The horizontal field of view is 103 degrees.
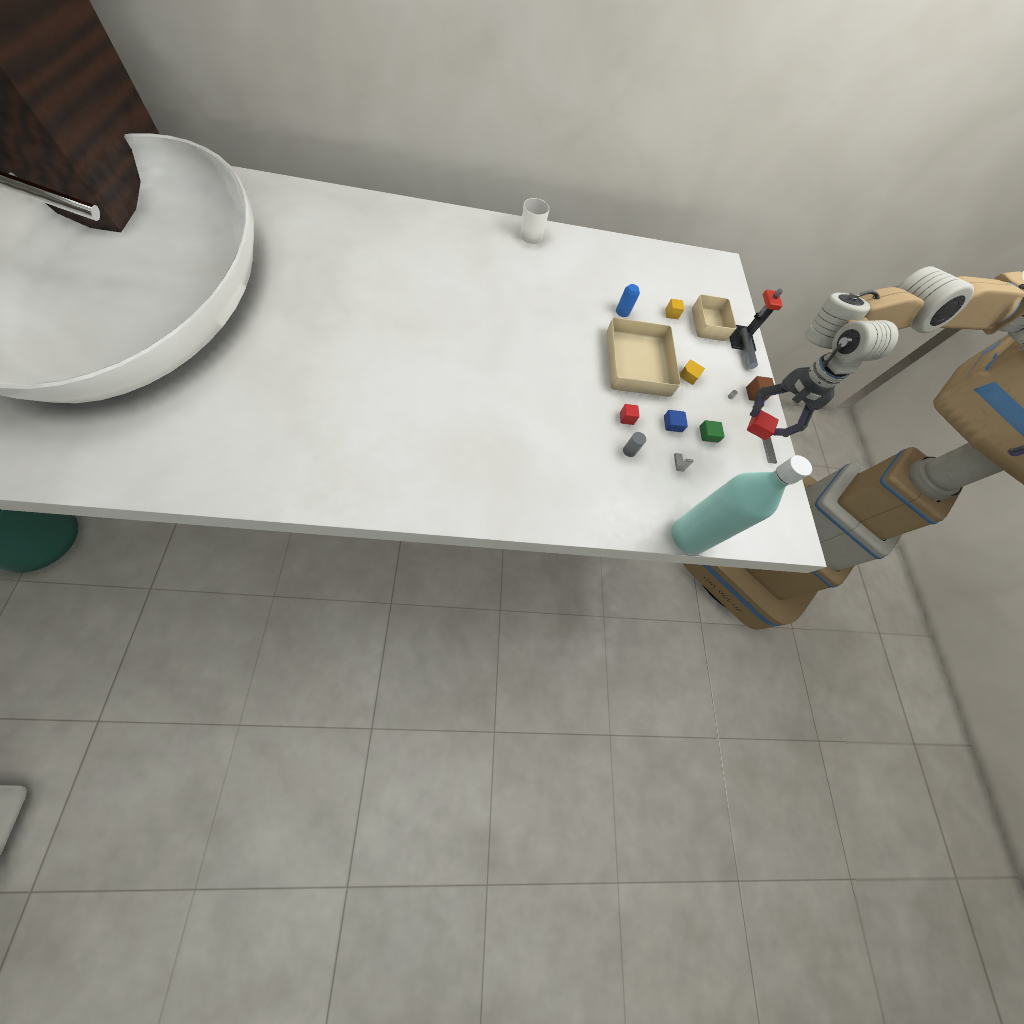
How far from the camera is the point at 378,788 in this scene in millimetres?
1411

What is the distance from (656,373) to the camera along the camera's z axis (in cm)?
115.6

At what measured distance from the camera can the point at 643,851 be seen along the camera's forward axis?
1.45 meters

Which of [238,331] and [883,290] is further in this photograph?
[238,331]

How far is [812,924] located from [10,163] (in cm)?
320.3

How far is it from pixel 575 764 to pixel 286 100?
7.868 feet

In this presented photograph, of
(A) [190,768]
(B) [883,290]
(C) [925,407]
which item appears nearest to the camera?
(B) [883,290]

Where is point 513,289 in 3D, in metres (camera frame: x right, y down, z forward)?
(0.004, -0.665, 1.213)

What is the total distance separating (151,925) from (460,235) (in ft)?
7.49

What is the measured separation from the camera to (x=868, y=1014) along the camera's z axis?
1356 mm

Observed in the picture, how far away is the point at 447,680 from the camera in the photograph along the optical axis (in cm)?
157.5

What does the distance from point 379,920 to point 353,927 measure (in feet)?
0.26

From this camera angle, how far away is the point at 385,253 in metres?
1.20

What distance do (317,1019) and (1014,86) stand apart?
130.95 inches

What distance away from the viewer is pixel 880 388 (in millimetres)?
2298

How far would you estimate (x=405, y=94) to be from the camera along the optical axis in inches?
47.58

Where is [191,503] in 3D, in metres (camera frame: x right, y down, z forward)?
(-0.658, -0.017, 0.834)

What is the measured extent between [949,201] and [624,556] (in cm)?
178.3

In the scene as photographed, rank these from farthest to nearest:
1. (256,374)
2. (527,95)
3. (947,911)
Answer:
(947,911) → (527,95) → (256,374)

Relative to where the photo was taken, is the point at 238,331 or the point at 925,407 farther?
the point at 925,407

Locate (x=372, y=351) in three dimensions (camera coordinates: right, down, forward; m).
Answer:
(-0.361, -0.415, 1.050)

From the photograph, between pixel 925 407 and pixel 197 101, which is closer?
pixel 197 101

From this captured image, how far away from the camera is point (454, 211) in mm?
1317
